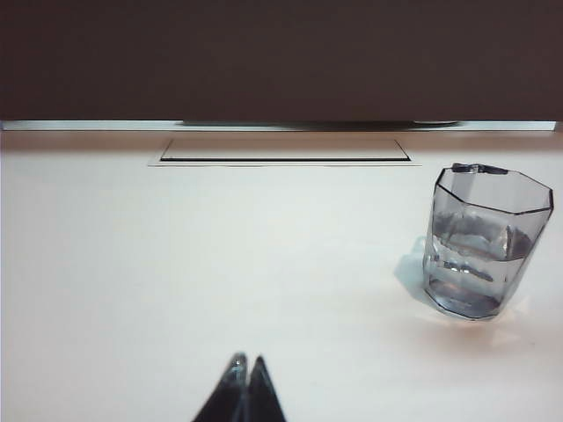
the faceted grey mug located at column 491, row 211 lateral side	right
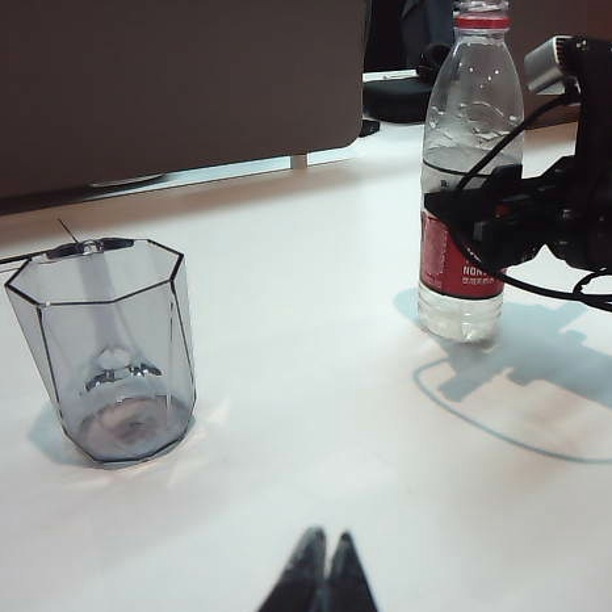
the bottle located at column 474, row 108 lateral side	right
